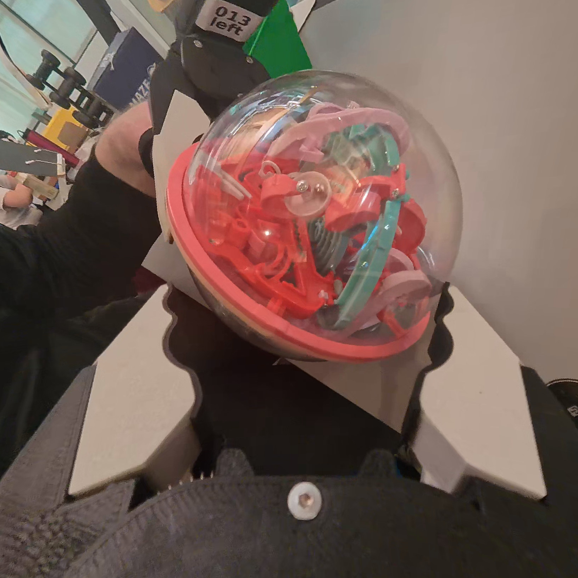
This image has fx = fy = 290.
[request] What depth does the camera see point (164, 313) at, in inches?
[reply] 4.1 inches
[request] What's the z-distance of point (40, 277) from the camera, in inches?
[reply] 14.7 inches
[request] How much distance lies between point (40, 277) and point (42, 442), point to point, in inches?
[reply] 15.7 inches
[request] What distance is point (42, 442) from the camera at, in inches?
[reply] 2.5 inches
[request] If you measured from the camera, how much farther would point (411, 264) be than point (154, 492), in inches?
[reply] 2.3 inches
